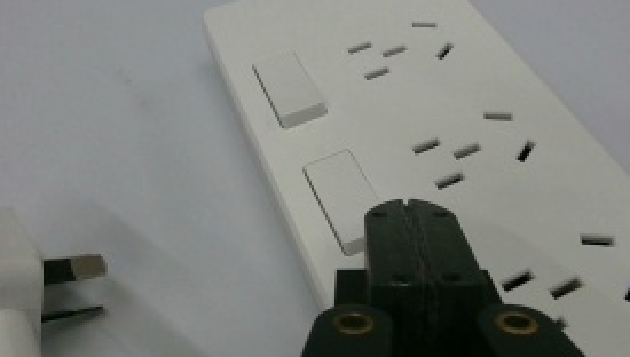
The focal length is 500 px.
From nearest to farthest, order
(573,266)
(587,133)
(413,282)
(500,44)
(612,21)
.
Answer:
1. (413,282)
2. (573,266)
3. (587,133)
4. (500,44)
5. (612,21)

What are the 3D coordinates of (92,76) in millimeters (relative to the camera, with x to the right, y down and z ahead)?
(-84, -39, 202)

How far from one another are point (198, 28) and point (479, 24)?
0.114 m

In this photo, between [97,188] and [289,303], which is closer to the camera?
[289,303]

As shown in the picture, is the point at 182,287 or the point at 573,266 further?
the point at 182,287

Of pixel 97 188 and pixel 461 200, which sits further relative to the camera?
pixel 97 188

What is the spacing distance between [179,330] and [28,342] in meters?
0.038

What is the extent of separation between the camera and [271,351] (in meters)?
0.132

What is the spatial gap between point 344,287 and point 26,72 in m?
0.179

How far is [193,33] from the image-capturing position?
21.0 centimetres

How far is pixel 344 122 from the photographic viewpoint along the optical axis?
142 millimetres

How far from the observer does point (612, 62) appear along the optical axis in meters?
0.176

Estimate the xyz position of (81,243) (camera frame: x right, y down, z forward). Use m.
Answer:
(-0.071, 0.020, 0.159)

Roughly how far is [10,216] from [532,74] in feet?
0.483

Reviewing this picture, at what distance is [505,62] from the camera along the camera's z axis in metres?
0.148

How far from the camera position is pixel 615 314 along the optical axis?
10.1 cm

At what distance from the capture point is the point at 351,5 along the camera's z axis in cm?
17.1

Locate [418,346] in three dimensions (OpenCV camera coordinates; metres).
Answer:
(0.016, 0.027, 0.076)

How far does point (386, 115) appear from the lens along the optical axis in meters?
0.141

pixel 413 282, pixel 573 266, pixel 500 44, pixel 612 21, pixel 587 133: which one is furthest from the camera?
pixel 612 21

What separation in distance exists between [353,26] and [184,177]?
0.074 meters

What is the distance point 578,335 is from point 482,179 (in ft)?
0.145

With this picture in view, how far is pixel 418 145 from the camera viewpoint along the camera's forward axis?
0.134 metres
